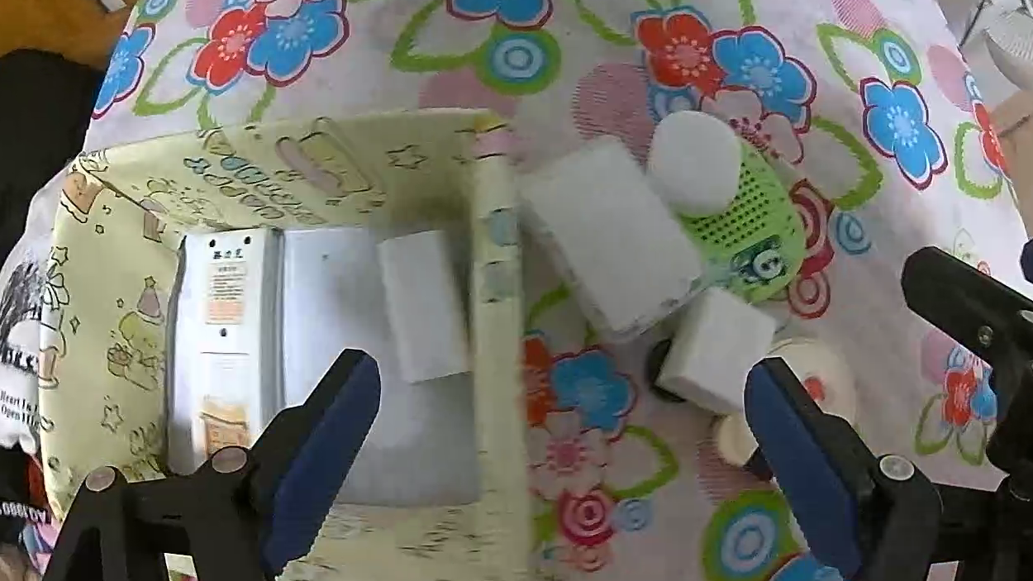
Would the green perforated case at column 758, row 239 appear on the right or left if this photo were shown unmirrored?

right

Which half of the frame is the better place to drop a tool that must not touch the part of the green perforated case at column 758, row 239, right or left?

left

